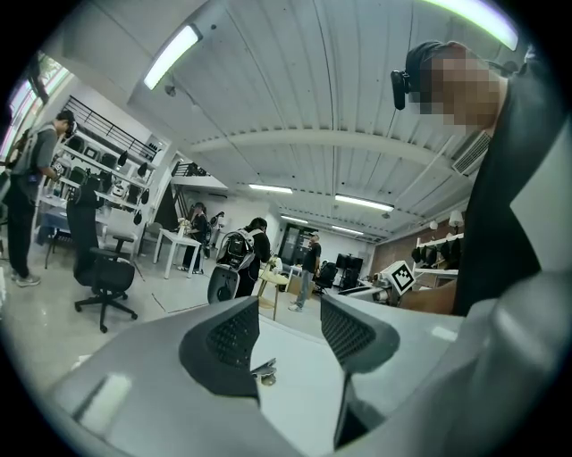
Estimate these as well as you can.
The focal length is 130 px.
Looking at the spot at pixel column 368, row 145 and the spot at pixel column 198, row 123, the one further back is the spot at pixel column 198, row 123.
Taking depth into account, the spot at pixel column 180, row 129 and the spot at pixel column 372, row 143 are 3.67 m apart.
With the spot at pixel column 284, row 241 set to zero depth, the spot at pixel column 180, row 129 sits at -2.49 m.
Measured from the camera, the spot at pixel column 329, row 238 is 4.49 m away.
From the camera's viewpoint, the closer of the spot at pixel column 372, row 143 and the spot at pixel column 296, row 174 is the spot at pixel column 372, row 143.
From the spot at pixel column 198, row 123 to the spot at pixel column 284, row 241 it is 3.96 m.
